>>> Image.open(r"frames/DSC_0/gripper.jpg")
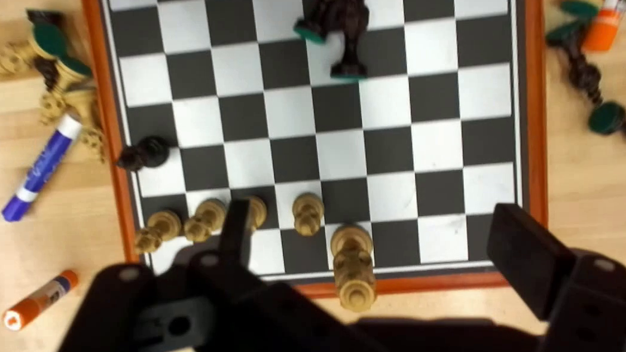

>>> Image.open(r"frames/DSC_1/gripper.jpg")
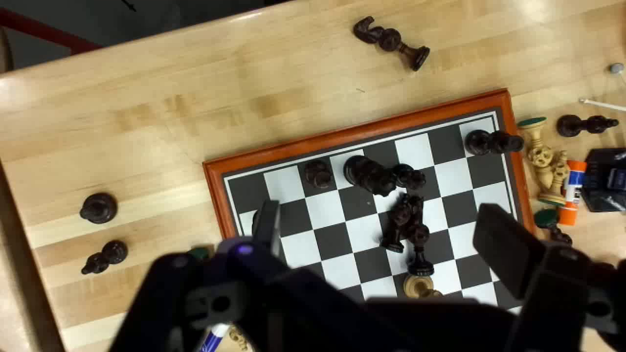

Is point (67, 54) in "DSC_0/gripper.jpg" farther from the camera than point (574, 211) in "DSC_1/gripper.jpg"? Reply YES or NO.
NO

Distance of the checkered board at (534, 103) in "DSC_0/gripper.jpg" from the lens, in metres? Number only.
0.365

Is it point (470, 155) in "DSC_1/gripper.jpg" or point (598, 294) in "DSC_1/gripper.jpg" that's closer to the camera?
point (598, 294) in "DSC_1/gripper.jpg"

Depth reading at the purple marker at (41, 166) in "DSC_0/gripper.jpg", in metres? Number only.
0.386

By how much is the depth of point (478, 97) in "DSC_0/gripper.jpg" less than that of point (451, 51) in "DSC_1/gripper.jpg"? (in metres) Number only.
0.071

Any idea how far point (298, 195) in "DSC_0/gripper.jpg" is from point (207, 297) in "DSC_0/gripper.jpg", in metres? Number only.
0.280

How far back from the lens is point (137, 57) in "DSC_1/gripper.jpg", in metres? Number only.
0.415

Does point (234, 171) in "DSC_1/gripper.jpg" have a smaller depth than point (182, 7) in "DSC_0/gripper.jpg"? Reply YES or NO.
NO

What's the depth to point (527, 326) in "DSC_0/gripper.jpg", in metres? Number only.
0.409

